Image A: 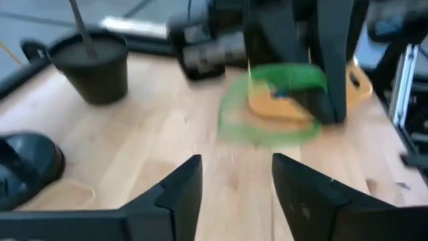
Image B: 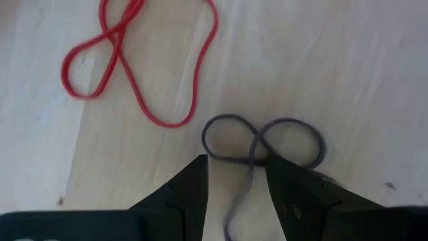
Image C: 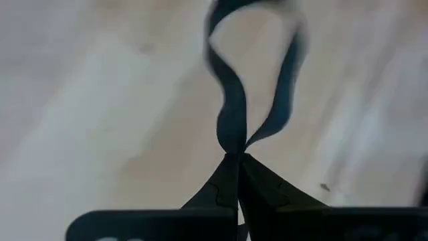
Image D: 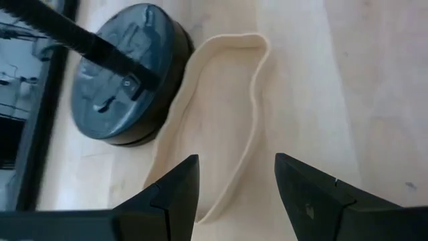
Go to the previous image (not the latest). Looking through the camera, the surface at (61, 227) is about 204mm away.
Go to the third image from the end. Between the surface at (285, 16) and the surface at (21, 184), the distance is 173mm.
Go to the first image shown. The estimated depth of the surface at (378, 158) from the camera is 353mm.
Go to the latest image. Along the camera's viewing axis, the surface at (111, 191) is 189mm out.
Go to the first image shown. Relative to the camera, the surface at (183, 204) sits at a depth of 68mm.
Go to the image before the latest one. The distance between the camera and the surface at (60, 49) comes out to 208mm.
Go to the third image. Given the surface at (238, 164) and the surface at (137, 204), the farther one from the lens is the surface at (137, 204).
